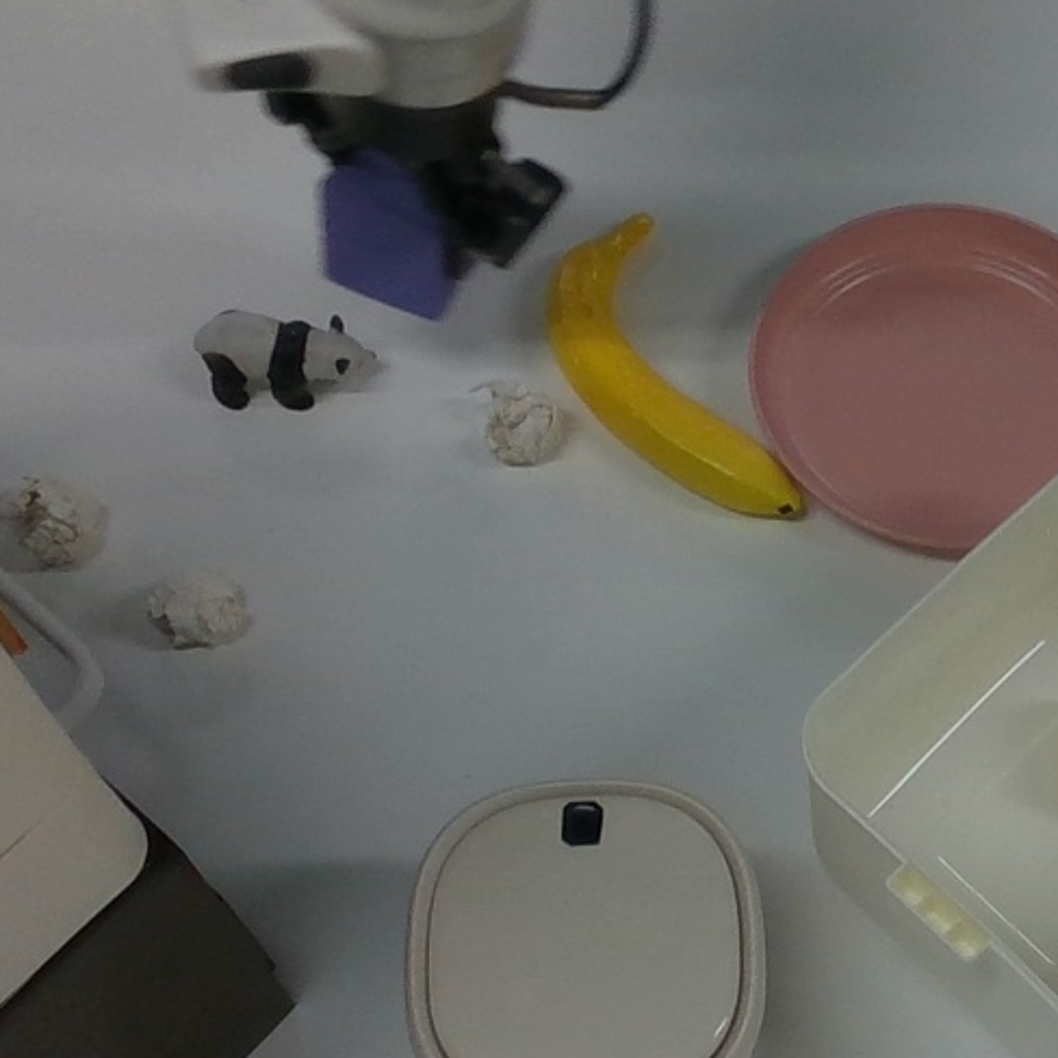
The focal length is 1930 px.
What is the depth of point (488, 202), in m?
0.855
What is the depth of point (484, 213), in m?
0.855
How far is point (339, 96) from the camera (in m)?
0.749
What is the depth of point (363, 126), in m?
0.756
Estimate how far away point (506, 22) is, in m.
0.691
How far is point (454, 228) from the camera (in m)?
0.849
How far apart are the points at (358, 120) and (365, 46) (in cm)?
7.2
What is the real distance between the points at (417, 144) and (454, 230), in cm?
9.0
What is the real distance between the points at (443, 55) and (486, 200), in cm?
16.6
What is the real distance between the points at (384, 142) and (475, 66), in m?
0.071
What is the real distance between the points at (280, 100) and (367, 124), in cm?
10.1
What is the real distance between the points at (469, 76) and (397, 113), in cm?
4.2
